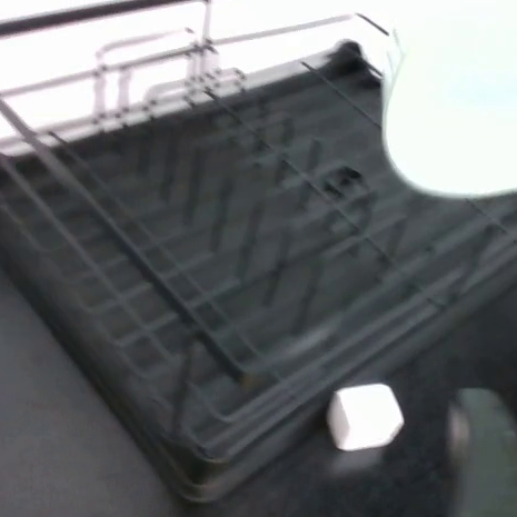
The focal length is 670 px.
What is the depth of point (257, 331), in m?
0.485
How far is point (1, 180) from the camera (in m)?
0.505
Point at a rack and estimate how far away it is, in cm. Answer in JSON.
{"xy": [228, 255], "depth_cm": 52.9}
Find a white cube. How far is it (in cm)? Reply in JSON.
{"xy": [364, 416], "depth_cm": 43.2}
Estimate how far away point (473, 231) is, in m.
0.617
